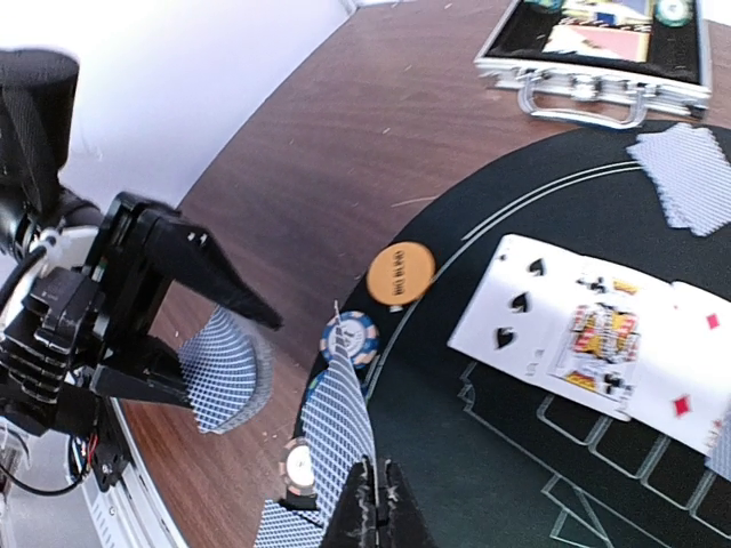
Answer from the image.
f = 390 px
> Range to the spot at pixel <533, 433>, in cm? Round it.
It's 18 centimeters away.
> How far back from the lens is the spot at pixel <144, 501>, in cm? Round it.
Around 28 centimeters.
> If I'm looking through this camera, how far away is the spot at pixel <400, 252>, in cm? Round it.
About 28 centimeters.
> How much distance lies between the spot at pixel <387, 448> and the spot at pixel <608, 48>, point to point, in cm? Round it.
I get 36 centimeters.
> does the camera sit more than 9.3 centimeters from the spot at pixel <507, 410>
Yes.
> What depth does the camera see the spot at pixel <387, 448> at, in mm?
It's roughly 217 millimeters from the lens.
